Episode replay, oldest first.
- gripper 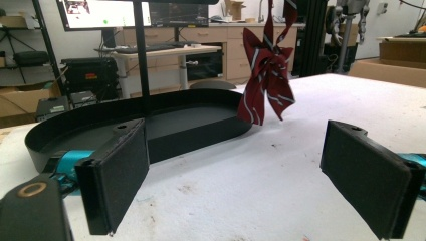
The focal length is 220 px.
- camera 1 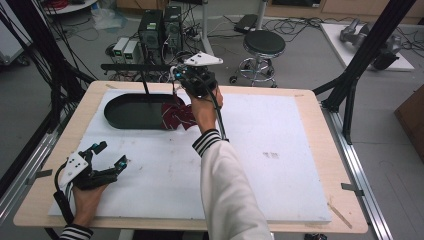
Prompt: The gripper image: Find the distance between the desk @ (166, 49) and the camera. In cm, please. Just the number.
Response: 159.3

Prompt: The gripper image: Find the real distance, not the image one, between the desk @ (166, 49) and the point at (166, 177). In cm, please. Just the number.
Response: 151.8

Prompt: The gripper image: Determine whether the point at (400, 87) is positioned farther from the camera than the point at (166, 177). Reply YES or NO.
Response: YES

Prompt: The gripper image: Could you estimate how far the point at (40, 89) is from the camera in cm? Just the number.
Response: 204.3

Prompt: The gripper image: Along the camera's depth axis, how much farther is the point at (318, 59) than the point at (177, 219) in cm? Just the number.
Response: 211.6

